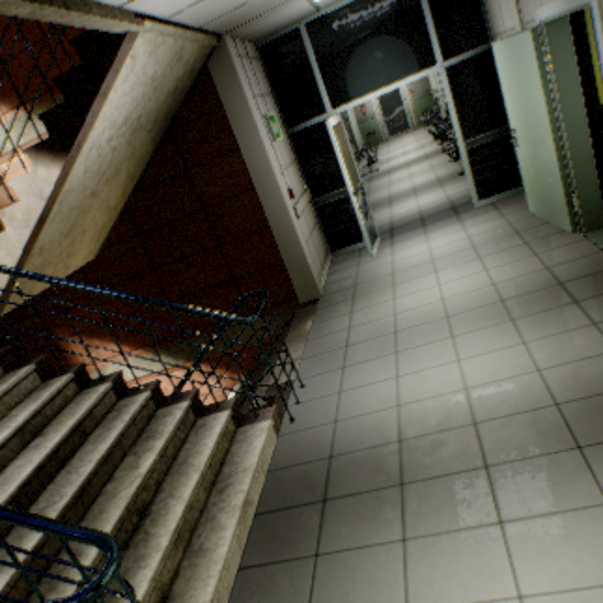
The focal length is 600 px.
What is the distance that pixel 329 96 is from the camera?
9162 mm

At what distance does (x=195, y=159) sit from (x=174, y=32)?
7.05 ft

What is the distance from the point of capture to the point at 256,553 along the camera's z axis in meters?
3.43

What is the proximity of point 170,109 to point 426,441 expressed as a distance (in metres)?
4.93

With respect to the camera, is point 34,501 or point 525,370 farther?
point 525,370

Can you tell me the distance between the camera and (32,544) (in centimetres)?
303

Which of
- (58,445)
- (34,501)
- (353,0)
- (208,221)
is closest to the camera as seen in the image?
(34,501)

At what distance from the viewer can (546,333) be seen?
482cm

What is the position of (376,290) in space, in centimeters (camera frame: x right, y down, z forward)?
(88, -9, 743)

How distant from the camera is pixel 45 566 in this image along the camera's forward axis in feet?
10.1

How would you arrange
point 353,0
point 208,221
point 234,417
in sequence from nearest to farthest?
point 234,417, point 208,221, point 353,0

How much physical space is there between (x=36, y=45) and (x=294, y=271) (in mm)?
4148

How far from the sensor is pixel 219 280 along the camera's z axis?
26.7 ft

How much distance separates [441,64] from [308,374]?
5.31 metres

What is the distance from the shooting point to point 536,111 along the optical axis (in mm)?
6620

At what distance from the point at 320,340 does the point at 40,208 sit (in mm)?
3063

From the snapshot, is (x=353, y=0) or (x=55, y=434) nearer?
(x=55, y=434)

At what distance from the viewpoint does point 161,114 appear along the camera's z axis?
22.3 feet

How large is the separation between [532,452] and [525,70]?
453cm

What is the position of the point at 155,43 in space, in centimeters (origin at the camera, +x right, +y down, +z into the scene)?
(-127, -217, 537)

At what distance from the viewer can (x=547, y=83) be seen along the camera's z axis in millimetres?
6249

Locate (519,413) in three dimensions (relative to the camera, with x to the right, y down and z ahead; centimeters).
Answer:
(139, 74, 390)

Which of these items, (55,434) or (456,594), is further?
(55,434)
